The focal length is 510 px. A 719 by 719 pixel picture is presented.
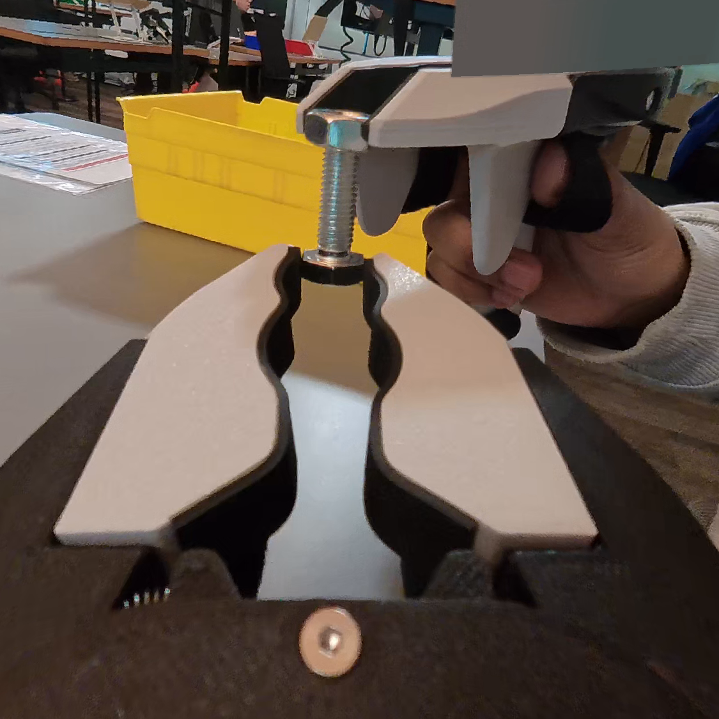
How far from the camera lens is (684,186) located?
85.65 inches

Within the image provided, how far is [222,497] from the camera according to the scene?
2.74 inches

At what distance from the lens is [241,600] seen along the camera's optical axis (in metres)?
0.056

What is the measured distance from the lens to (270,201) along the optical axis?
1.275ft

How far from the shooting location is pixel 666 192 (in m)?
2.094

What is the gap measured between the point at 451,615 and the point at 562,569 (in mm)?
17

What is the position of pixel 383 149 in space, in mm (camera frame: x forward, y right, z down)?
(164, 7, -71)

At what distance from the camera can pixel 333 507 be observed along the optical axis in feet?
0.743

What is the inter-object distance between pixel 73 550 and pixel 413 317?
2.59 inches

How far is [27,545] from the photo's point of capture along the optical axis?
6.4 centimetres

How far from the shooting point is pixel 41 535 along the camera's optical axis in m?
0.065

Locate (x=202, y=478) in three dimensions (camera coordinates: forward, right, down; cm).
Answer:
(7.2, -2.2, 1.5)

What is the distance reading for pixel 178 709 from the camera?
0.163 ft

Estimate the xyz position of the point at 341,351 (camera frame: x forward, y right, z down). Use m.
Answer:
(0.327, -0.013, -0.008)
